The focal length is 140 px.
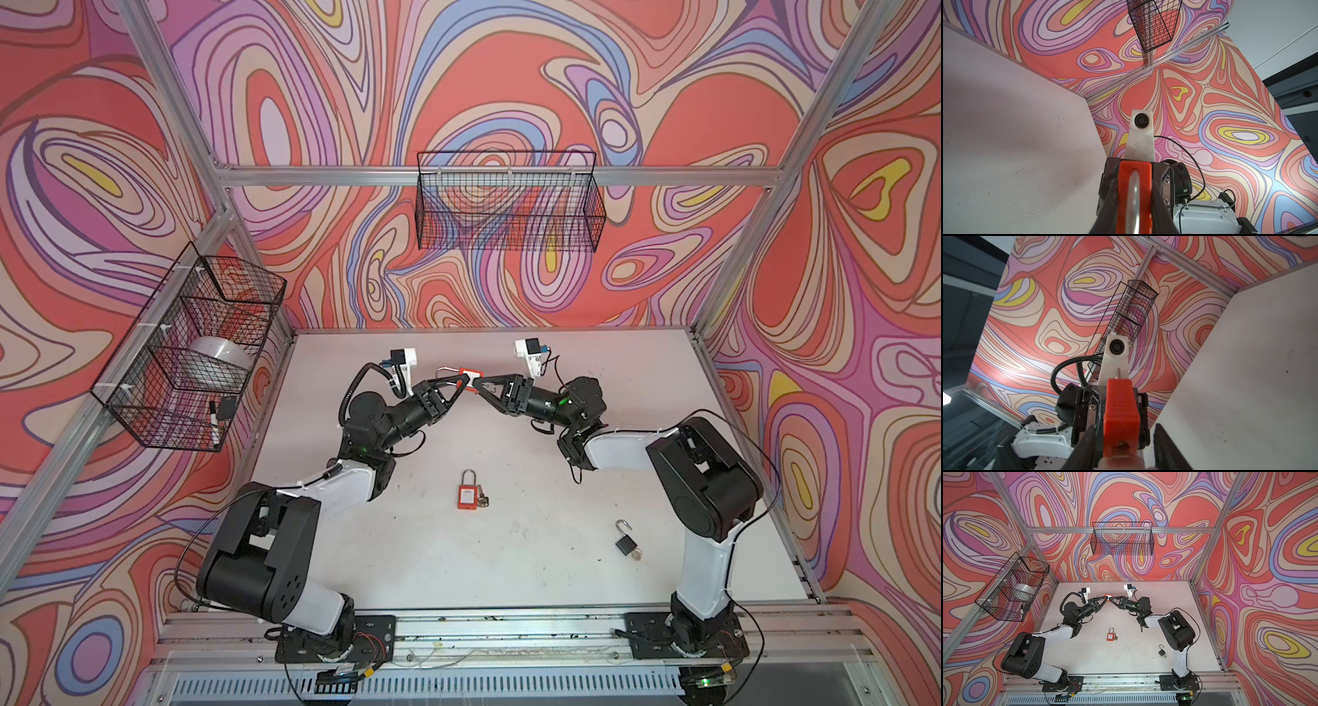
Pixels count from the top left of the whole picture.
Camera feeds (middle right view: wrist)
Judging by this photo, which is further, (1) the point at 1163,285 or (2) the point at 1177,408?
(1) the point at 1163,285

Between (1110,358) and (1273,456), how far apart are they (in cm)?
28.9

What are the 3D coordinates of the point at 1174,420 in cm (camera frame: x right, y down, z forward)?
(15.5, 22.7, 49.2)

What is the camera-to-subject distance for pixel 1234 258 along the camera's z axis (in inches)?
18.65

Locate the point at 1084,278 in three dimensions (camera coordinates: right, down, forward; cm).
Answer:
(-21.5, -31.8, 61.0)

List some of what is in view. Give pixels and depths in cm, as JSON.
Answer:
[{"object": "lock", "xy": [1120, 411], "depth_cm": 8.4}]

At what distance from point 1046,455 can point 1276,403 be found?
0.465 meters

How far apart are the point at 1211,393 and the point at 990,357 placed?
3.246 ft

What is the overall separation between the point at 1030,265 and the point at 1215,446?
915 mm

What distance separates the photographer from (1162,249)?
1.878ft

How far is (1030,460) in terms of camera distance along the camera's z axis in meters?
0.327

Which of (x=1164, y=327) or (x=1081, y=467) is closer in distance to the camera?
(x=1081, y=467)

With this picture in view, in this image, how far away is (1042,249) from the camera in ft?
1.944

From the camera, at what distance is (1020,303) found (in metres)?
0.620

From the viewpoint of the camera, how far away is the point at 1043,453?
291 millimetres

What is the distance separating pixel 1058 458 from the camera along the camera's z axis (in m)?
0.356

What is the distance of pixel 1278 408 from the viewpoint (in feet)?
0.810

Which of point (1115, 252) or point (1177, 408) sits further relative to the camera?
point (1115, 252)
